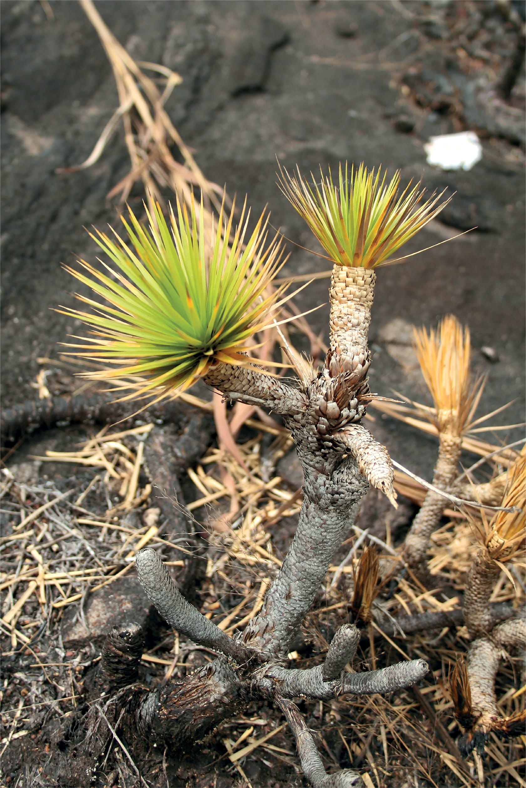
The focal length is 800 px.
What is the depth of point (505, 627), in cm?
80.3
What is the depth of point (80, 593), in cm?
85.7
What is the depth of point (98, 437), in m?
1.031
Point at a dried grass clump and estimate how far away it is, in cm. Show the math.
Position in the image: (449, 374)
Edges: (443, 317), (461, 434)
Size in the image = sqrt((461 - 443)**2 + (434 - 317)**2) = 118 px
Actual size ~ 12.9 cm
Distance from the camera = focal length * actual size / size in the image = 800 * 12.9 / 118 = 87.5 cm
